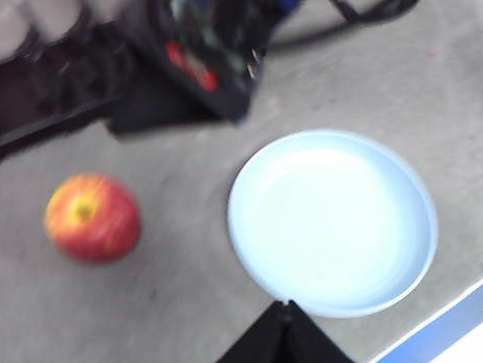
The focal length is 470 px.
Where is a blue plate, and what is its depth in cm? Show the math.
Position in the image: (332, 218)
Edge pixels: (235, 183), (429, 263)
Span in the image = sqrt((429 - 235)^2 + (263 - 183)^2) = 210 px
True span ≈ 19.7 cm
Distance = focal length * true span / span in the image = 470 * 19.7 / 210 = 44.1 cm
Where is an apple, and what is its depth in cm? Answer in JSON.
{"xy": [92, 212], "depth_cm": 37.5}
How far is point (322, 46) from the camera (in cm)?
57.6
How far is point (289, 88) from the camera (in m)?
0.540
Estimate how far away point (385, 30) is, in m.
0.599
